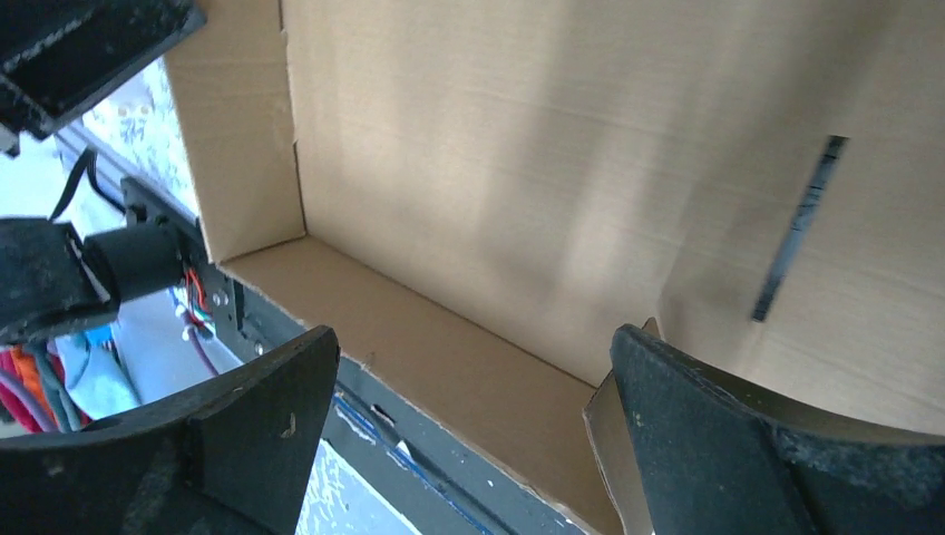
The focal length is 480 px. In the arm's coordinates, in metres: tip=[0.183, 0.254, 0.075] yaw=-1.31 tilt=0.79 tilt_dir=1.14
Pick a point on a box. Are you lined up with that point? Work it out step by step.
Box: at (503, 175)
Where the gripper would land if lowered vertically: (577, 264)
Error right in the picture ≈ -0.037 m
Error up in the picture ≈ 0.033 m
Picture right, in the arm's axes = (cos(yaw), sin(yaw)) = (cos(-1.31), sin(-1.31)) = (0.258, -0.966)
Picture up, in the arm's axes = (-sin(yaw), cos(yaw)) = (0.966, 0.258)
Move = error right × picture right + error up × picture up = -0.037 × (0.258, -0.966) + 0.033 × (0.966, 0.258) = (0.022, 0.044) m
Target = tip + move = (0.183, 0.254) + (0.022, 0.044) = (0.205, 0.298) m
Distance to move = √(0.022² + 0.044²) = 0.049 m
Lined up (within 0.02 m)? 0.049 ≥ 0.02, so no
